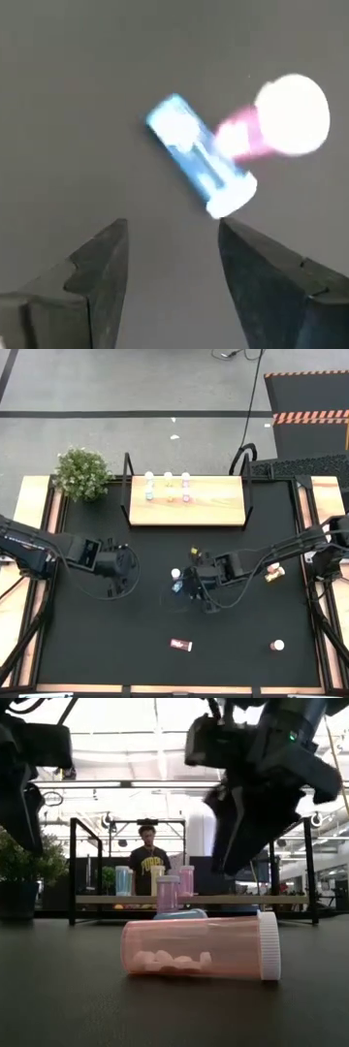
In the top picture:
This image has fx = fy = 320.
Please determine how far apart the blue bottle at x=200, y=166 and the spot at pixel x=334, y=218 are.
9.7 cm
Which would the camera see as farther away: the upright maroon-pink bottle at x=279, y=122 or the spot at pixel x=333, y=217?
The spot at pixel x=333, y=217
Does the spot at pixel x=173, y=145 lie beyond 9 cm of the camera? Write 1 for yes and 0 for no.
1
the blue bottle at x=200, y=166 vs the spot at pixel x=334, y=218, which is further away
The spot at pixel x=334, y=218
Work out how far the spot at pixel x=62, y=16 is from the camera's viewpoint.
16.6 cm
